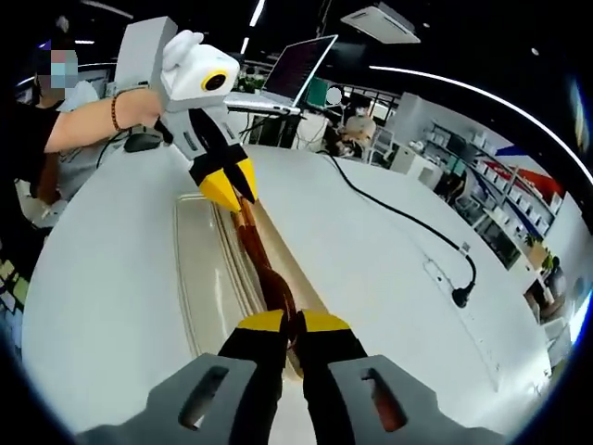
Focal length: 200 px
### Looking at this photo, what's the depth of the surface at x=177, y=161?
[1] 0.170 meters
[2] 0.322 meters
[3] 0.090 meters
[2] 0.322 meters

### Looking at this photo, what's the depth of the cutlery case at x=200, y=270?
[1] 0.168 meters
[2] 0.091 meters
[1] 0.168 meters

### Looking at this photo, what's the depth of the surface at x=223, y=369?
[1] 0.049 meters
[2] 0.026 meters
[1] 0.049 meters

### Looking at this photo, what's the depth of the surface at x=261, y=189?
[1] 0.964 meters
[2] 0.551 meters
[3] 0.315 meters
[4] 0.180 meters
[3] 0.315 meters

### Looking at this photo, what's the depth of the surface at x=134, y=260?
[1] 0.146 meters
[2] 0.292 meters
[1] 0.146 meters

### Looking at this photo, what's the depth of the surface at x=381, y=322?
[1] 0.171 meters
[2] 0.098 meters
[1] 0.171 meters

